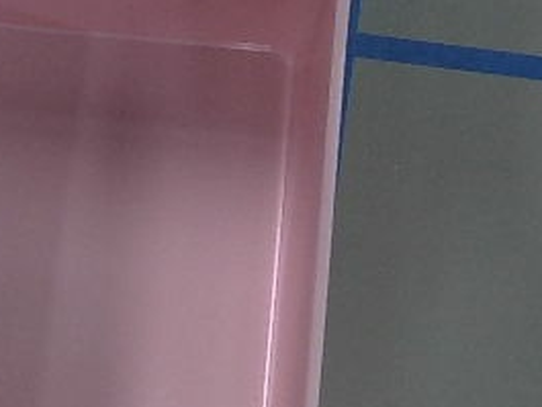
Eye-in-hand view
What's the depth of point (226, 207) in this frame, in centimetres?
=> 39.0 centimetres.
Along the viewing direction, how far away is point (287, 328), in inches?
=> 14.1 inches.
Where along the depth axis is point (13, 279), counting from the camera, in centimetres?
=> 38.3 centimetres.
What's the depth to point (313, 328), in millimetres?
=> 287 millimetres.
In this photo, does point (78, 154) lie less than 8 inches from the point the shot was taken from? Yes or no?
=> No.
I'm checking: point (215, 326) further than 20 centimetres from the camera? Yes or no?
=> Yes.
